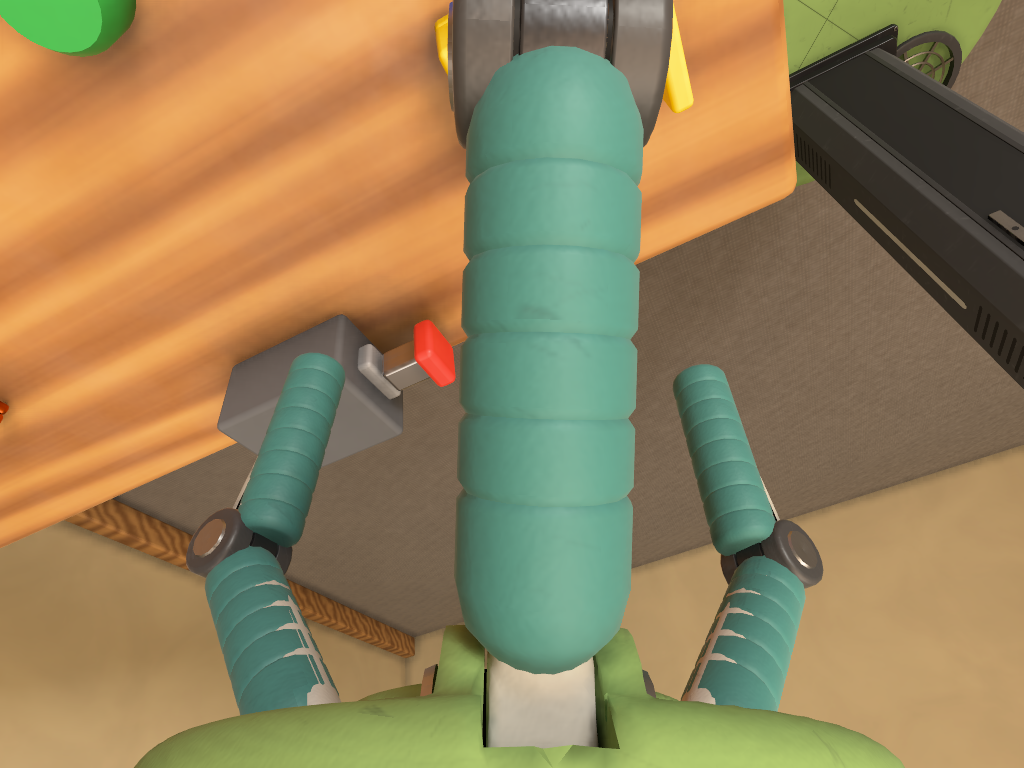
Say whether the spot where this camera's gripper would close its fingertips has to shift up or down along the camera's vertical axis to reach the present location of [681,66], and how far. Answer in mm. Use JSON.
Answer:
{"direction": "up", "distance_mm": 109}

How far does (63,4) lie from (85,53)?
1.8 cm

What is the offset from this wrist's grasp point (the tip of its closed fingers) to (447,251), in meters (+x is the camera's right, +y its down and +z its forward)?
(-0.039, -0.056, 0.204)

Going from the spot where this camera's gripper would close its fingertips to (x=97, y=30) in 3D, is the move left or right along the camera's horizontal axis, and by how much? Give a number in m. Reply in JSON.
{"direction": "left", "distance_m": 0.156}

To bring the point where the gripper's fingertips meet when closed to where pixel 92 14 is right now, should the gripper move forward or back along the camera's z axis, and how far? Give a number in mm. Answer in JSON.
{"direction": "forward", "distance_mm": 79}

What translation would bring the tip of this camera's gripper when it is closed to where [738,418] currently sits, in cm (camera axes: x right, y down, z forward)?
(5.4, 3.1, 0.8)

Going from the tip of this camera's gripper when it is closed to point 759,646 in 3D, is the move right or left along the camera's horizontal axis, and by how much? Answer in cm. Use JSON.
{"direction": "right", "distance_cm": 4.1}

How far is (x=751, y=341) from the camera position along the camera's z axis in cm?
154.2

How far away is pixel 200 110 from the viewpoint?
0.853ft

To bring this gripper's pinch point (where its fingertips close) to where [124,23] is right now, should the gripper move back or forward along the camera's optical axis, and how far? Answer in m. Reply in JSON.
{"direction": "forward", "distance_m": 0.092}

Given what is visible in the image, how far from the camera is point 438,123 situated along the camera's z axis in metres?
0.28

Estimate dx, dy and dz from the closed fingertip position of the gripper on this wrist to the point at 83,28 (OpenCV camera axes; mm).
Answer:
(-160, -110, 81)

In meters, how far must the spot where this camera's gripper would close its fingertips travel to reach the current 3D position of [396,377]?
0.23

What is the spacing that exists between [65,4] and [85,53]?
0.02m

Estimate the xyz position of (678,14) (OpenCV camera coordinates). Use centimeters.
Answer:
(7.6, -16.8, 25.7)

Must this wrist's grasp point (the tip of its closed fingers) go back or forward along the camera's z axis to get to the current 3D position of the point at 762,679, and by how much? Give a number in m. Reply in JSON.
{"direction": "back", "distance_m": 0.037}

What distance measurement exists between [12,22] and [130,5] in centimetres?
4.0

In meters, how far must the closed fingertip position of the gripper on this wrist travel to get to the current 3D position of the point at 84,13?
0.21

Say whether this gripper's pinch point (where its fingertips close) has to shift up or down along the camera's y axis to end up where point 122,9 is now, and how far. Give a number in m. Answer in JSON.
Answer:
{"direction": "up", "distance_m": 0.120}

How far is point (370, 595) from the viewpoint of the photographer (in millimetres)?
2406
